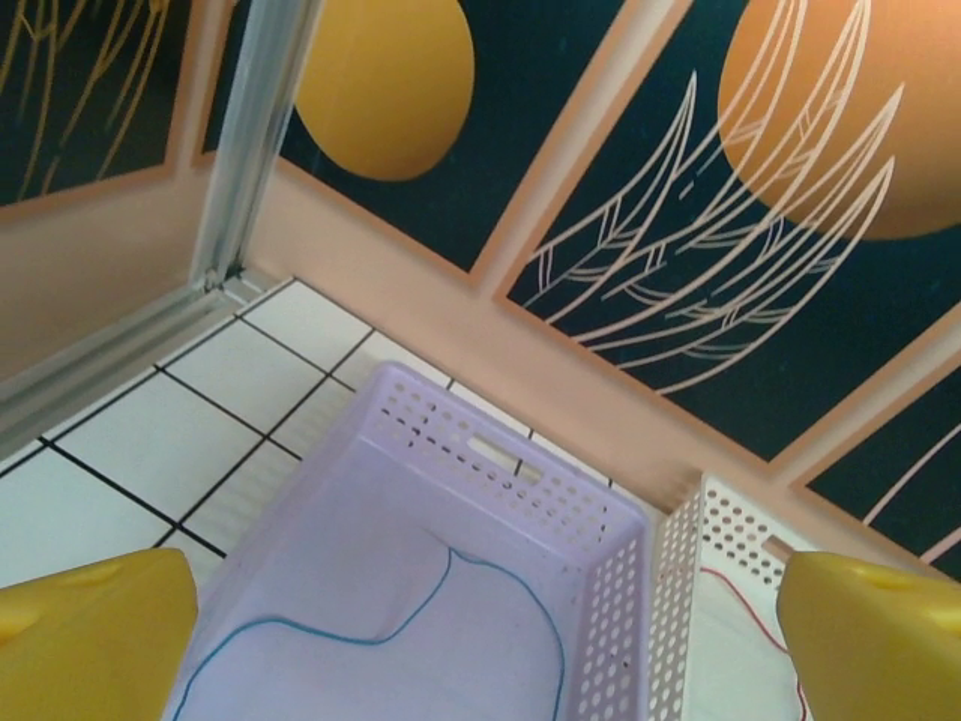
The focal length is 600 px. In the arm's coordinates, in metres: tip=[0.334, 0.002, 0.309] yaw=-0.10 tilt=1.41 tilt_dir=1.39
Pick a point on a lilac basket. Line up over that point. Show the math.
Lilac basket: at (496, 451)
Going straight down, the gripper lands: below the image
Offset right in the image ≈ 0.137 m
Offset up in the image ≈ 0.299 m
Image right, in the arm's axes = (cos(yaw), sin(yaw)) = (cos(-0.10), sin(-0.10)) = (0.995, -0.100)
Image up, in the arm's axes = (-sin(yaw), cos(yaw)) = (0.100, 0.995)
Move = offset right × image right + offset up × image up = 0.137 × (0.995, -0.100) + 0.299 × (0.100, 0.995) = (0.166, 0.284) m
New position = tip + move = (0.334, 0.002) + (0.166, 0.284) = (0.500, 0.286) m
Length of the move = √(0.166² + 0.284²) = 0.329 m
Lined up to begin with (within 0.02 m)? 0.329 ≥ 0.02, so no
